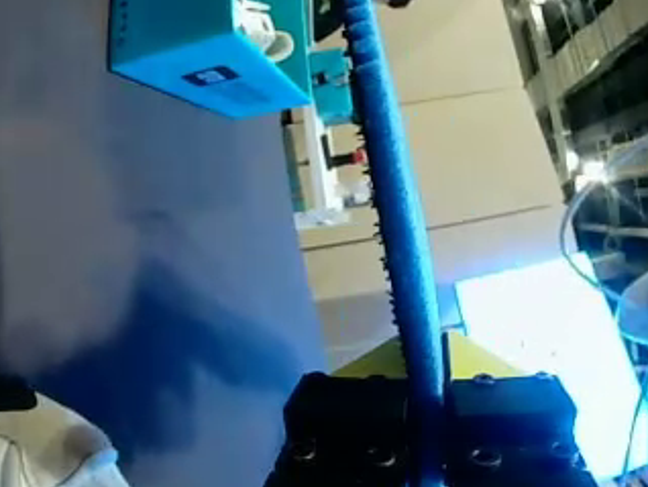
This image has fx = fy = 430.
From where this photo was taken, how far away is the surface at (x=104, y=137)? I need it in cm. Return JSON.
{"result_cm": 36.0}
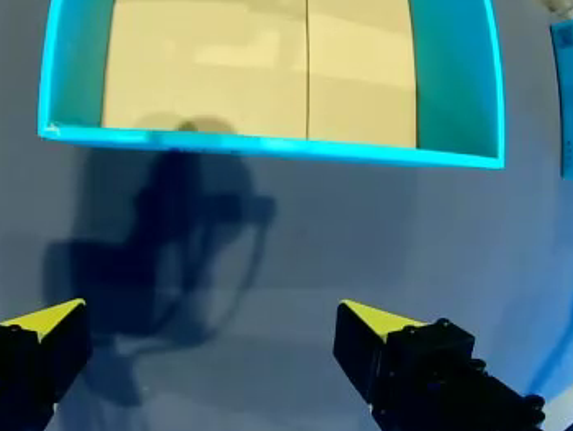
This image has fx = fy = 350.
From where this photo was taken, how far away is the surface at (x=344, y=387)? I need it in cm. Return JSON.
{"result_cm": 43.8}
